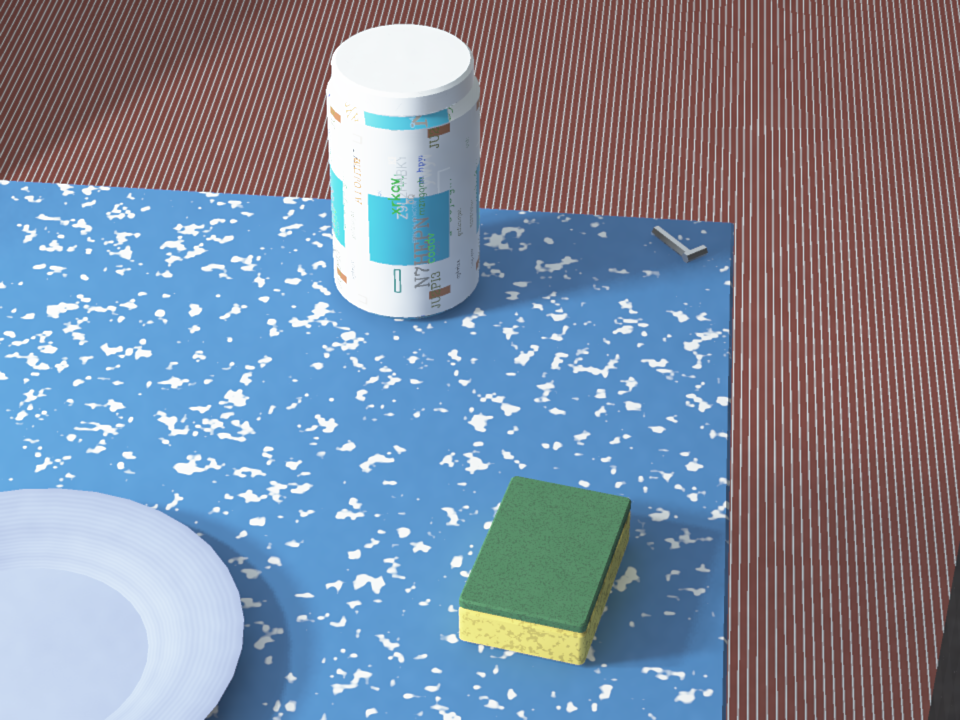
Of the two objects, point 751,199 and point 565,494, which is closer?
point 565,494

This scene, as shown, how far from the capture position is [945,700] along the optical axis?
155.5cm

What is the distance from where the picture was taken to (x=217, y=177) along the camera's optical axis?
9.649 ft

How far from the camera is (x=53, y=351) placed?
1.278m

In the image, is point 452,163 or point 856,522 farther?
point 856,522

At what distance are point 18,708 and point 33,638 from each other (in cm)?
4.6

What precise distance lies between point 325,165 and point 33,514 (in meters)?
1.846

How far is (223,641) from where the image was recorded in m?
1.076

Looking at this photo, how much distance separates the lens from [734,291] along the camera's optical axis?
2748 mm

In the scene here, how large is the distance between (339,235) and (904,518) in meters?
1.278

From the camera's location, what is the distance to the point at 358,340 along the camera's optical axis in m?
1.287

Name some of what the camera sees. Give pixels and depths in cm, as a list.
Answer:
- sponge (545,570): 109.6 cm

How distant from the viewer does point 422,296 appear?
1287 millimetres

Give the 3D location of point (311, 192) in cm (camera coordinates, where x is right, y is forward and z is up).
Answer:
(-21.5, 291.4, 21.4)

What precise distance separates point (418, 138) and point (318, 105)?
1.883 meters

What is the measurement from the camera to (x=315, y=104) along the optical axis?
3.085m

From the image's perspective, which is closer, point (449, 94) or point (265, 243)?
point (449, 94)

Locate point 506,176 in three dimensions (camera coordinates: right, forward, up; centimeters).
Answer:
(3.4, 294.6, 23.7)
